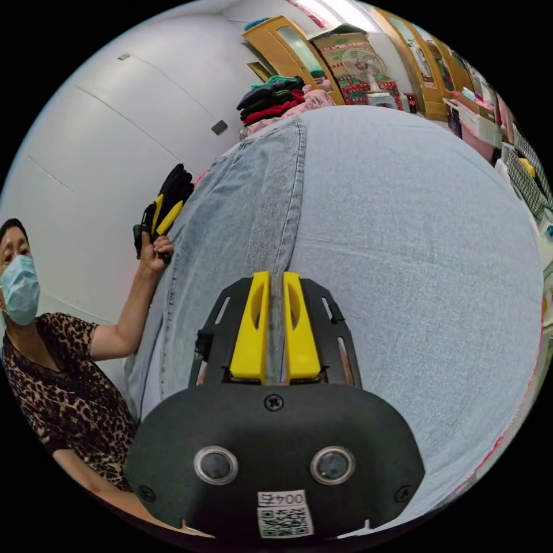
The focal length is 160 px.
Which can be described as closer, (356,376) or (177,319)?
(356,376)

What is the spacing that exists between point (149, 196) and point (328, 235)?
1.13 meters

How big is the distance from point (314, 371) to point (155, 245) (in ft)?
1.66

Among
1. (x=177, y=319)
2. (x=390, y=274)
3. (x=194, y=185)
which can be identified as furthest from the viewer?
(x=194, y=185)

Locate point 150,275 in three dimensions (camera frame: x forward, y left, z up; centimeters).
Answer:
(37.4, 35.8, 1.7)

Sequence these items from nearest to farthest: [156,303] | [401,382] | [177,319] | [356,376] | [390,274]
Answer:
[356,376], [401,382], [390,274], [177,319], [156,303]

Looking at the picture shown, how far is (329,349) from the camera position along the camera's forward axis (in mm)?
68

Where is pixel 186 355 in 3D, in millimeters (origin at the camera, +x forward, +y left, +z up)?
(236, 156, -127)

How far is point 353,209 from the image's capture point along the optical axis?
0.17 metres

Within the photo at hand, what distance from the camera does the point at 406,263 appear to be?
0.12 metres

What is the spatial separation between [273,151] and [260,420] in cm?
44.6

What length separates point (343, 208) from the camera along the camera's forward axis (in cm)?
17.9

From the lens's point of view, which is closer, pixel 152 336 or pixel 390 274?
pixel 390 274

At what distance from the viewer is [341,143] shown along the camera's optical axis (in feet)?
0.73

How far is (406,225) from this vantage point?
0.433 feet

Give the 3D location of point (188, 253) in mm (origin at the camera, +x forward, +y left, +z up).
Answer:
(310, 187, 60)

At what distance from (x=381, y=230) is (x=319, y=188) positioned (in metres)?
0.11

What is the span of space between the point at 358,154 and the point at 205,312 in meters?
0.36

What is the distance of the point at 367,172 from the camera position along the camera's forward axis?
17.6 centimetres

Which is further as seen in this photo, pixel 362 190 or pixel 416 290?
pixel 362 190

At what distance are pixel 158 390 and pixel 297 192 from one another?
1.661 ft

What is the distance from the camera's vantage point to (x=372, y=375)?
109mm

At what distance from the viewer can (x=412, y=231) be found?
12.7cm
